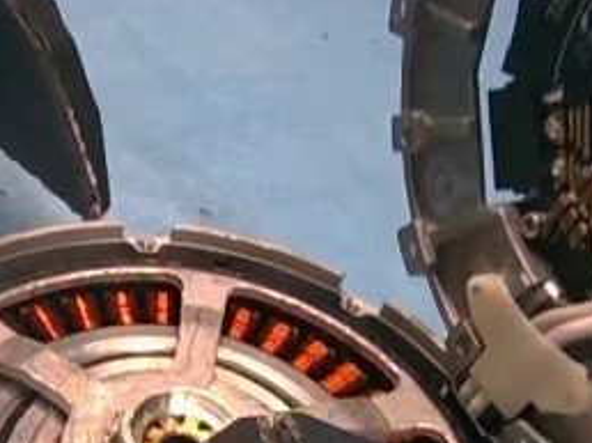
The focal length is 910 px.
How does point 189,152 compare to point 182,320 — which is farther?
point 189,152

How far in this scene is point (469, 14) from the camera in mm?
129

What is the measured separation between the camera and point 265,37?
0.290 meters

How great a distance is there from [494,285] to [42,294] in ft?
0.215

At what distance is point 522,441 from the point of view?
12.5cm

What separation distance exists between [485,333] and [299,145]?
0.123 m

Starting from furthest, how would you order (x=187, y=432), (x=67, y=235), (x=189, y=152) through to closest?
(x=189, y=152) → (x=67, y=235) → (x=187, y=432)

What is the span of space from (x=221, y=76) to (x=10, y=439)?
16.7 centimetres

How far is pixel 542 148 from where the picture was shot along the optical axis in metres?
0.125

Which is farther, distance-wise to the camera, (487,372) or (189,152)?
(189,152)

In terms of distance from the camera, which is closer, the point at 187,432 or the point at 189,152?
the point at 187,432

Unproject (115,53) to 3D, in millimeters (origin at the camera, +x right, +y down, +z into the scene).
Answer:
(-52, -48, 265)

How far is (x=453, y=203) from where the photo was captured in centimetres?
13.6

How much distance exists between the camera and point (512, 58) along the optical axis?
0.126 meters

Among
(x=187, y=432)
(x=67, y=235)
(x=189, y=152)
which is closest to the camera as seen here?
(x=187, y=432)

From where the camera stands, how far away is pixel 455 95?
0.438 feet

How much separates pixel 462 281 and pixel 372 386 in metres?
0.021

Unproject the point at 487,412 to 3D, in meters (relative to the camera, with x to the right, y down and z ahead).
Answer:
(0.027, 0.027, 0.131)

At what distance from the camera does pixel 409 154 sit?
0.140m

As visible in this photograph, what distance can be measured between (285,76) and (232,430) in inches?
7.50

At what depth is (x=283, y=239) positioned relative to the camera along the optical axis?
0.694 ft

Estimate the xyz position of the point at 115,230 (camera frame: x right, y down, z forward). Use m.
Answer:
(-0.029, 0.001, 0.144)

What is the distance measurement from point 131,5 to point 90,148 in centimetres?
14.0
